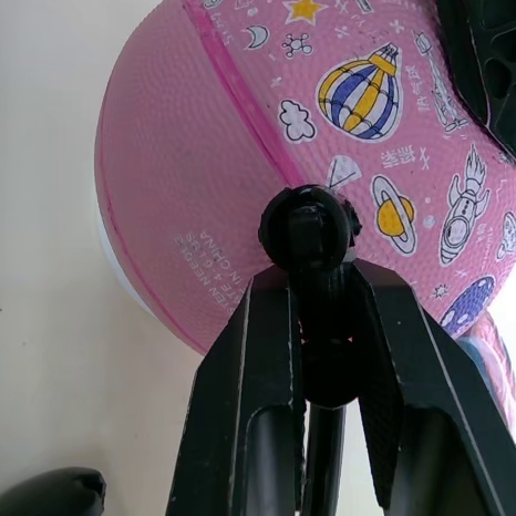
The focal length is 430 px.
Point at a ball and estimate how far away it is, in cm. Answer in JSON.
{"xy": [249, 92], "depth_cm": 9.7}
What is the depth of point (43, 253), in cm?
18.1
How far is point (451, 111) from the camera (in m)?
0.108
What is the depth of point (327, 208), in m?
0.083
